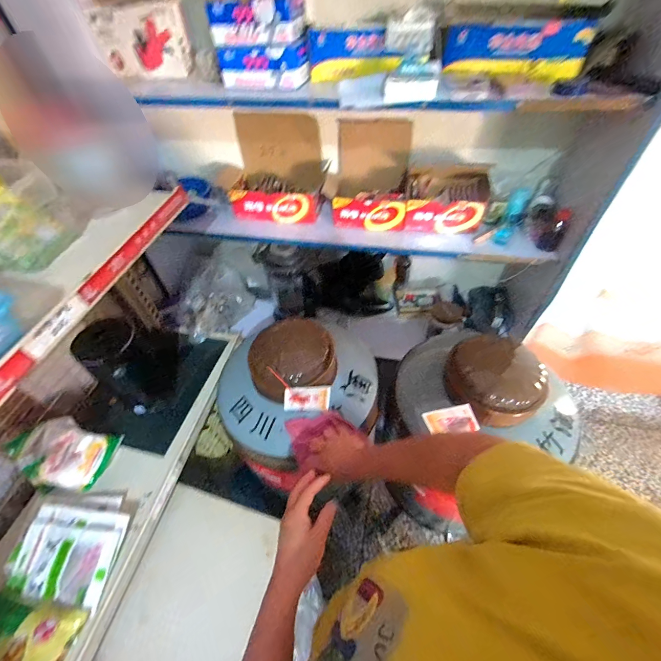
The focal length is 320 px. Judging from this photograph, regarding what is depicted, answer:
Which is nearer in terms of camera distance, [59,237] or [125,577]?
[59,237]

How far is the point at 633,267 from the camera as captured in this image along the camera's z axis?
1153mm

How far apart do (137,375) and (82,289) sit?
1.419 feet

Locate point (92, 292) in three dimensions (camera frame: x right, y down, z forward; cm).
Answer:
(-37.4, -5.9, 50.1)

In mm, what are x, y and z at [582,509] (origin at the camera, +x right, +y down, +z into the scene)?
(161, 115, 204)

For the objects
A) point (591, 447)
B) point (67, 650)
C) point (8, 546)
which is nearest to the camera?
point (67, 650)

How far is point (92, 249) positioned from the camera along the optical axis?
627mm

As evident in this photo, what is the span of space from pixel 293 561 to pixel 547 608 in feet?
0.931

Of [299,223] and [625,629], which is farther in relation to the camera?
[299,223]

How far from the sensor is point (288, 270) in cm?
98.3

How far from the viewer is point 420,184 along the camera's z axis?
0.858 m

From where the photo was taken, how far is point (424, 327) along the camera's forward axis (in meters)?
1.063

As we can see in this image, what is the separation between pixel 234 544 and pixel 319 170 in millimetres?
1003

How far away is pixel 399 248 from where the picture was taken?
968 mm

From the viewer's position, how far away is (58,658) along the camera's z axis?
55.7 cm

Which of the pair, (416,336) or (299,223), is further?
(416,336)

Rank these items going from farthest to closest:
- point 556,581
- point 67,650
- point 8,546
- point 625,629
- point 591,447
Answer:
point 591,447 → point 8,546 → point 67,650 → point 556,581 → point 625,629

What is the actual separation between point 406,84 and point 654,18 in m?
0.435

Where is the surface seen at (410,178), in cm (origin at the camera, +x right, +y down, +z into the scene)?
(23.0, -43.6, 91.8)

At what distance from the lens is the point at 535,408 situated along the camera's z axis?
2.054 ft

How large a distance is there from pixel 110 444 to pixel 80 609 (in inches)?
12.47

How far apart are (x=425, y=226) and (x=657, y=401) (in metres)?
1.627

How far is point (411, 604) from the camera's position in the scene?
0.776ft
